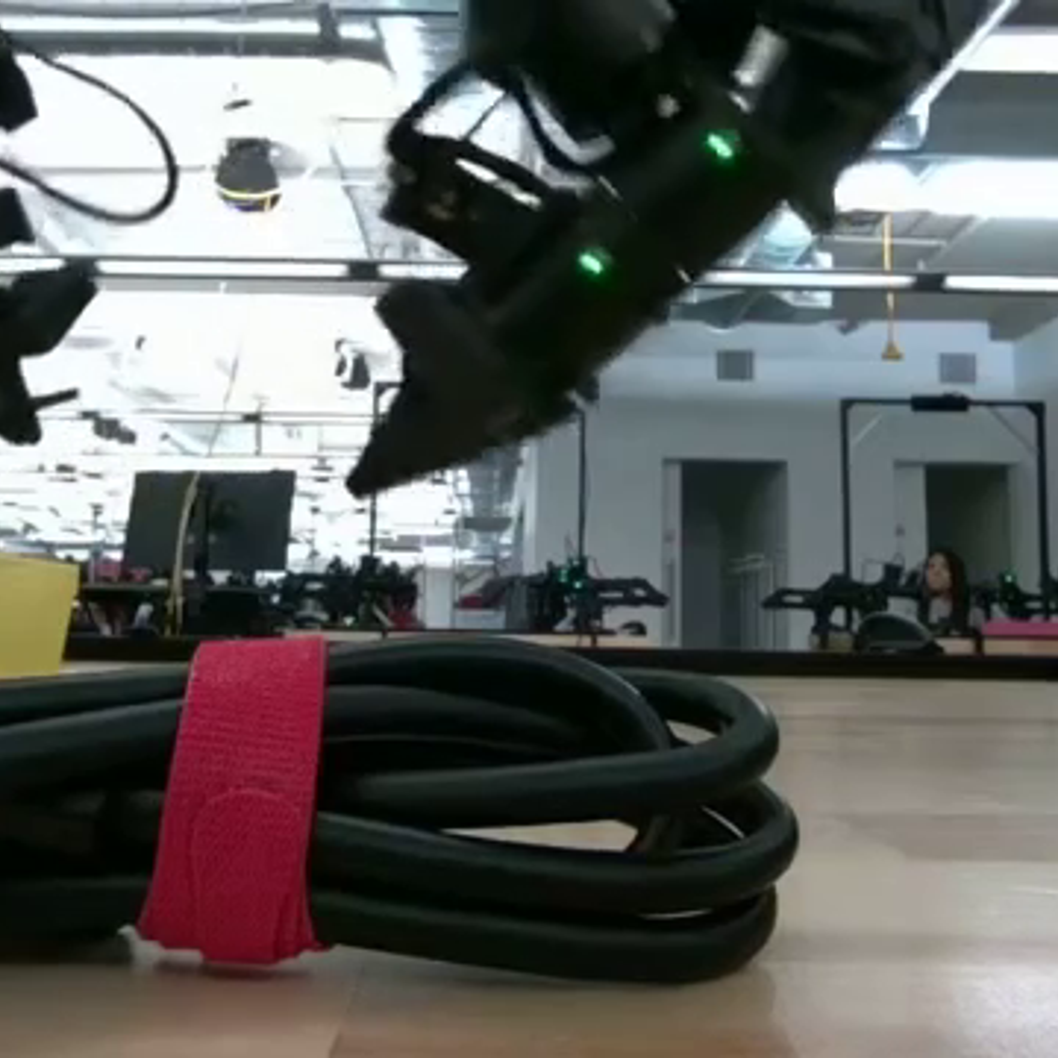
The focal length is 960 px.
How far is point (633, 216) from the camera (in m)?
0.339
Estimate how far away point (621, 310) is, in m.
0.353
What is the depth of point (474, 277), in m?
0.357
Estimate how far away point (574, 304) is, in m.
0.351
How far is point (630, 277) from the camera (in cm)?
34.6
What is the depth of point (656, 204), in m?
0.336
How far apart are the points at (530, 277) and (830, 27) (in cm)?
12.9
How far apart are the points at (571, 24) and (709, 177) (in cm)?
7.2
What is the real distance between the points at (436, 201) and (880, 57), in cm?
15.9
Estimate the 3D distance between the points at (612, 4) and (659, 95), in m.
0.043
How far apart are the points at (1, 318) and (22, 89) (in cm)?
11.6
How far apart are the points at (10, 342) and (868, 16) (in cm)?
38.1
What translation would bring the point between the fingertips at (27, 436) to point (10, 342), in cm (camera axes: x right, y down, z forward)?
4.3, -3.3, -10.9
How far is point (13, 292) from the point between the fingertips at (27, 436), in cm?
12.4
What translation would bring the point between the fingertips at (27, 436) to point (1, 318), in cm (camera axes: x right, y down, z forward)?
4.0, -4.4, -11.1
